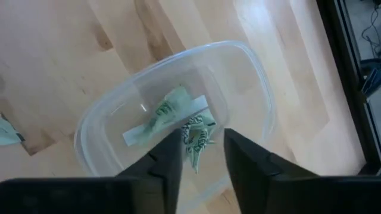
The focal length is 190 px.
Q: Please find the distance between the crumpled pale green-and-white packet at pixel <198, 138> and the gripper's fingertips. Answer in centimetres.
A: 5.7
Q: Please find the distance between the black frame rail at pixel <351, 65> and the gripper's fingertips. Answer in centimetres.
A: 28.1
